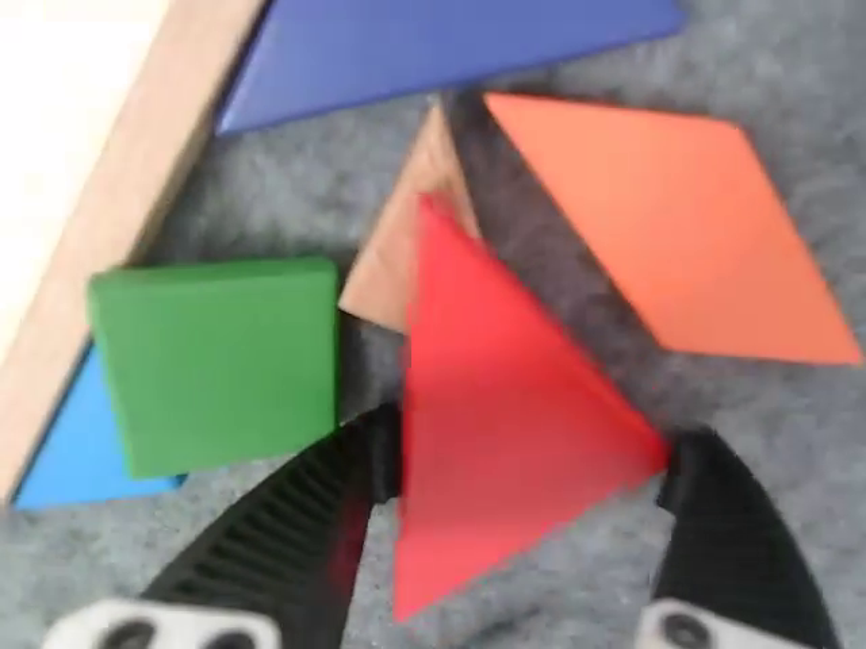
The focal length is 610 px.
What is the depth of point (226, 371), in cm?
10.1
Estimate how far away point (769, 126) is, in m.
0.094
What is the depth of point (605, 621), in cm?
13.9
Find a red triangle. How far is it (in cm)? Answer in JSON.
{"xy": [501, 392], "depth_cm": 10.4}
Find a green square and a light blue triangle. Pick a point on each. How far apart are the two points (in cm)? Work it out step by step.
Green square: at (217, 358), depth ≈ 9.9 cm
Light blue triangle: at (75, 446), depth ≈ 11.1 cm
Offset across the image ≈ 3.4 cm
Depth offset = 11.1 − 9.9 = 1.2 cm
Distance = √(offset across the image² + depth offset²) = √(3.4² + 1.2²) = 3.6 cm
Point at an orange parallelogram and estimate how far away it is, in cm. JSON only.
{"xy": [677, 223], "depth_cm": 9.0}
